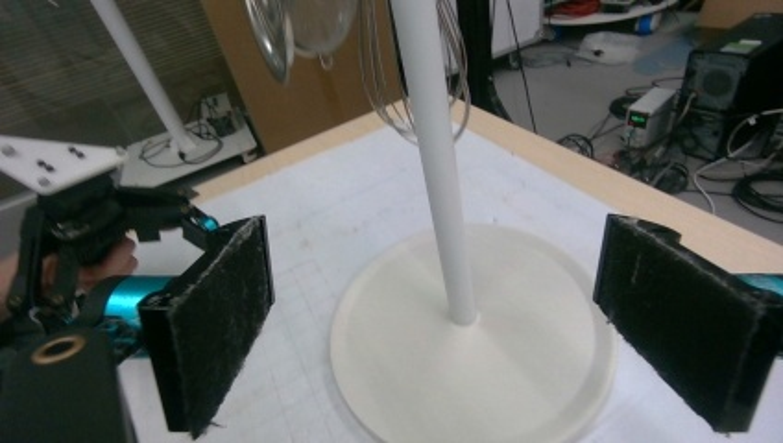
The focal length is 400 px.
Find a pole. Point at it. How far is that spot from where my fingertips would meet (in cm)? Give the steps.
Where the fingertips would meet: at (423, 251), depth ≈ 11.2 cm
Pole: at (434, 155), depth ≈ 21.0 cm
Ahead = object depth - fingertip depth = 21.0 - 11.2 = 9.8 cm
Right of the fingertips ≈ 1.4 cm
Down from the fingertips ≈ -4.2 cm
Total distance = √(ahead² + right² + down²) = √(9.8² + 1.4² + (-4.2)²) = 10.8 cm
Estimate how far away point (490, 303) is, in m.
0.30
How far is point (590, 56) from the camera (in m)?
2.25
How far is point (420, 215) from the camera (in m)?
0.42
